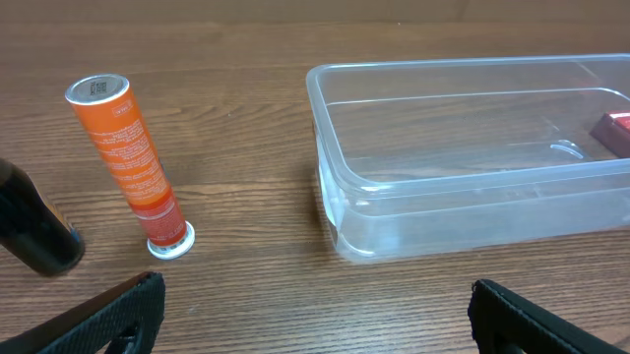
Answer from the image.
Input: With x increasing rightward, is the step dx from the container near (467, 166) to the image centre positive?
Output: no
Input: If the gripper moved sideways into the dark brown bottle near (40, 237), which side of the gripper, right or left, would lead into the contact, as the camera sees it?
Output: left
